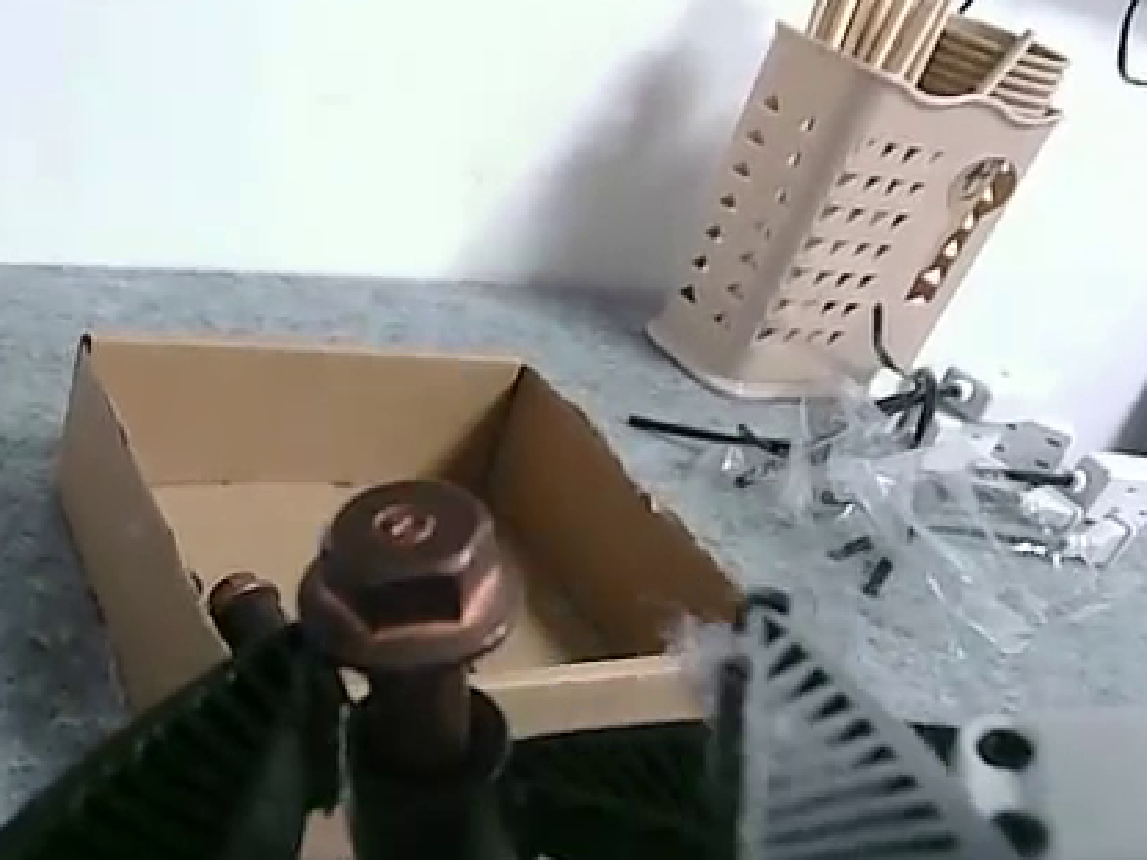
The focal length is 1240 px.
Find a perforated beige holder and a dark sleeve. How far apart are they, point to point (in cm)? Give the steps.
Perforated beige holder: pixel (872, 199), depth ≈ 55.7 cm
Dark sleeve: pixel (437, 850), depth ≈ 12.3 cm
Difference across the image ≈ 25.2 cm
Depth difference = 55.7 - 12.3 = 43.4 cm
Total distance = √(difference across the image² + depth difference²) = √(25.2² + 43.4²) = 50.2 cm
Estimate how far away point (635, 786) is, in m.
0.14
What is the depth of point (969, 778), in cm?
12.4
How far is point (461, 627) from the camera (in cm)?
10.9
